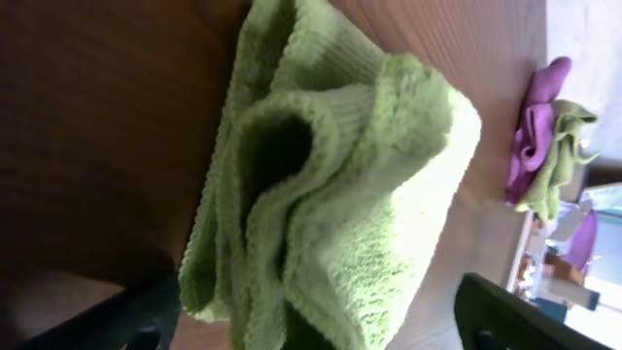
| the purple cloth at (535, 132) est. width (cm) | 5.3 |
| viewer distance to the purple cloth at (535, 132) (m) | 0.488 |
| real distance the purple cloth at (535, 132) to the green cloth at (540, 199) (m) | 0.116 |
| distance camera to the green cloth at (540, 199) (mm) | 519 |
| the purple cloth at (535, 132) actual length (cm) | 24.9 |
